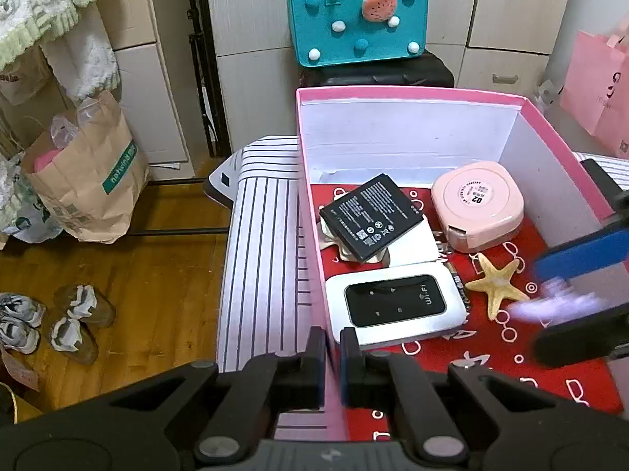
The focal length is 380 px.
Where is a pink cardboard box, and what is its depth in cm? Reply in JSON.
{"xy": [426, 98], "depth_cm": 28.5}
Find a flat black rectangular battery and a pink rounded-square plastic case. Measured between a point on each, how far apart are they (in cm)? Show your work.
Flat black rectangular battery: pixel (373, 218), depth ≈ 27.8 cm
Pink rounded-square plastic case: pixel (478, 205), depth ≈ 29.2 cm
Gap in the image plane ≈ 9.0 cm
Depth gap = 29.2 - 27.8 = 1.4 cm
Total distance = sqrt(gap in the image plane^2 + depth gap^2) = sqrt(9.0^2 + 1.4^2) = 9.1 cm
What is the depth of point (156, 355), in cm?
92.5
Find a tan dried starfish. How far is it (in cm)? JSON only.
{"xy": [498, 282], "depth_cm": 27.1}
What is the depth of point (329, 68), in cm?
77.7
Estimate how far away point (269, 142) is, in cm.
39.8
